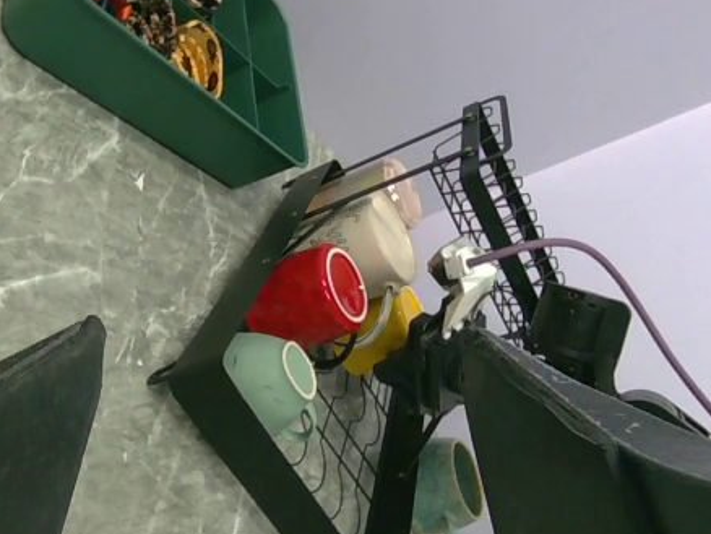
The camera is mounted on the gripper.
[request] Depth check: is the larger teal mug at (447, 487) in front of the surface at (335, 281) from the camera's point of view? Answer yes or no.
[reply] No
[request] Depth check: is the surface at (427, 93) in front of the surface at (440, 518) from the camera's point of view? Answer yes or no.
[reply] No
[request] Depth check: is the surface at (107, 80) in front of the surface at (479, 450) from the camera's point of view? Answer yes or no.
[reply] No
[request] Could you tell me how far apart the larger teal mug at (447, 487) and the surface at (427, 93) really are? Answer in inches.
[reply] Around 20.7 inches.
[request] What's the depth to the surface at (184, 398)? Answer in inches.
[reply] That's 17.5 inches.
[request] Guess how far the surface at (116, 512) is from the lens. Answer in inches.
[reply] Estimated at 15.7 inches.
